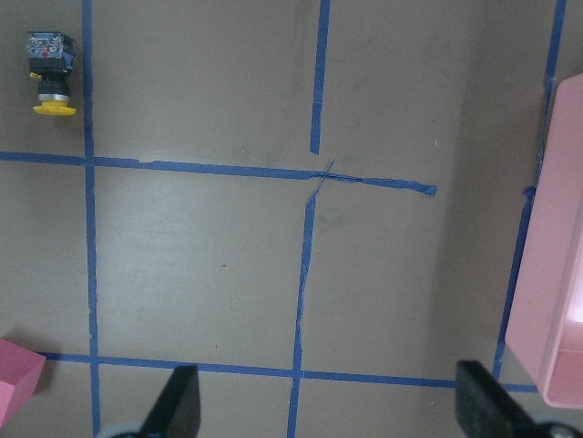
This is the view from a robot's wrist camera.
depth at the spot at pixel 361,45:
42.8 cm
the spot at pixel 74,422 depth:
52.0 cm
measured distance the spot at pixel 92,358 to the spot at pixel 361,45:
46.5 cm
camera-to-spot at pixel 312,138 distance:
44.7 cm
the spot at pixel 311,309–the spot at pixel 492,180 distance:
24.4 cm
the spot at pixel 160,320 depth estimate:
49.1 cm
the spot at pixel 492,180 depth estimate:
45.2 cm
